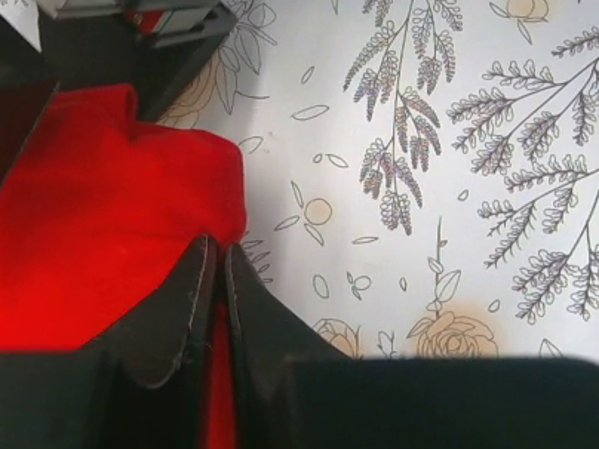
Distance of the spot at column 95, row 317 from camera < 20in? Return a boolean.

True

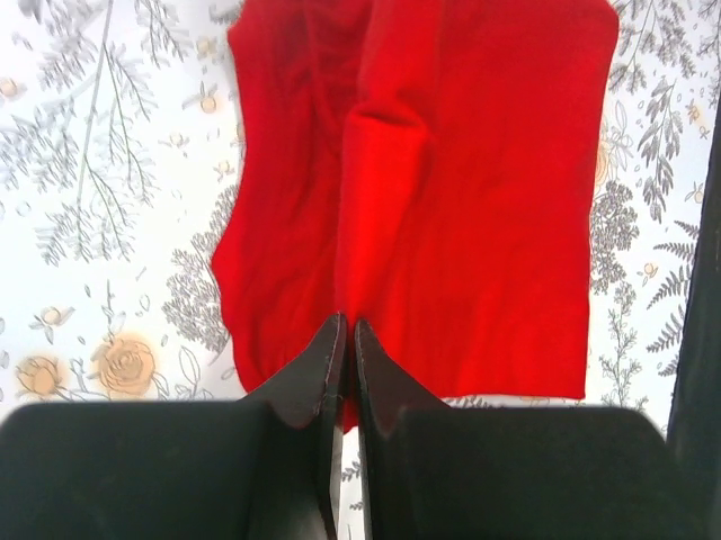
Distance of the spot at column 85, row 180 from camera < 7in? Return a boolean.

False

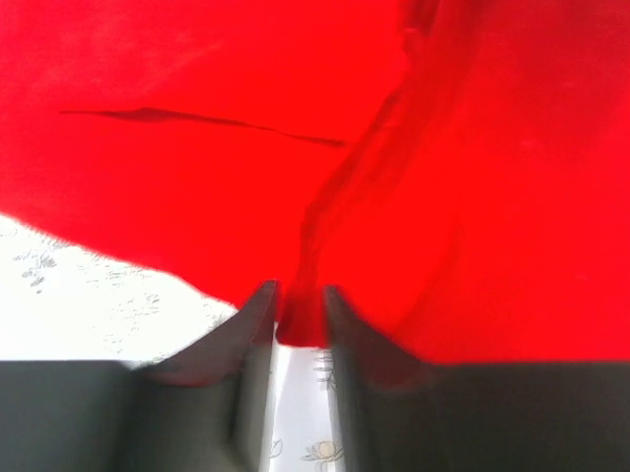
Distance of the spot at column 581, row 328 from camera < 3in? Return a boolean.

False

